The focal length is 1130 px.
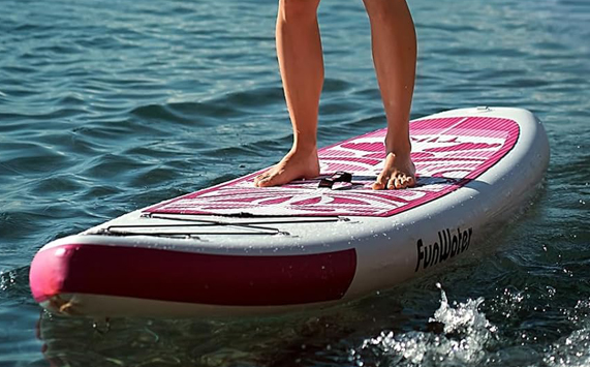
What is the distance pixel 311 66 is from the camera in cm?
479

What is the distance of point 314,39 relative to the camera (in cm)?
478

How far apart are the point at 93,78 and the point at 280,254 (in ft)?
15.9

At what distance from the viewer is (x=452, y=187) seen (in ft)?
15.5

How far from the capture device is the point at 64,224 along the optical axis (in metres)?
5.07

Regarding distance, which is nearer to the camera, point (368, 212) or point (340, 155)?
point (368, 212)

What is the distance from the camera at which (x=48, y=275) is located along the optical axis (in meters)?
3.54

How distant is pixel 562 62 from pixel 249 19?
3.07 meters

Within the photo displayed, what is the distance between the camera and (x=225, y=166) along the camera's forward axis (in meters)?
6.19

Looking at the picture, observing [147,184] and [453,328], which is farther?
[147,184]

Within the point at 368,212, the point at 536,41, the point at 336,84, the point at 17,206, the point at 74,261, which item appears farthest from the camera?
the point at 536,41

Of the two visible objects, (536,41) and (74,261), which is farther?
(536,41)

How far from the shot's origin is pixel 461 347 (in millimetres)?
3777

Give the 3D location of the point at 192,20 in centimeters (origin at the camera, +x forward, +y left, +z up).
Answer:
(1061, 96, 153)

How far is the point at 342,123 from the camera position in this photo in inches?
288

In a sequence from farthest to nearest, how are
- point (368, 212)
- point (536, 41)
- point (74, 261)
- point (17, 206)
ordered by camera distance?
1. point (536, 41)
2. point (17, 206)
3. point (368, 212)
4. point (74, 261)

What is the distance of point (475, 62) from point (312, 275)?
5.91 metres

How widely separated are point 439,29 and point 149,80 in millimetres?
3593

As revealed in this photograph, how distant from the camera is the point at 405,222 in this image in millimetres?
4283

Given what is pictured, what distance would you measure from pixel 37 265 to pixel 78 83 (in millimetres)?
4730

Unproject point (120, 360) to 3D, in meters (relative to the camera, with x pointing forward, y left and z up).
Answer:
(3.73, 0.58, -0.58)

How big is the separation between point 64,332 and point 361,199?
130cm

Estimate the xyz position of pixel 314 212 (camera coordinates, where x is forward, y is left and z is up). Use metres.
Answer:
(4.27, -0.07, -0.11)
